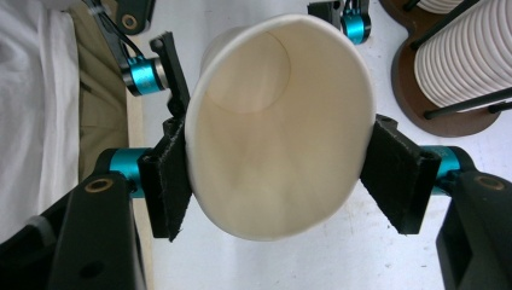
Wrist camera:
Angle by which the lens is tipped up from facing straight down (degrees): 9
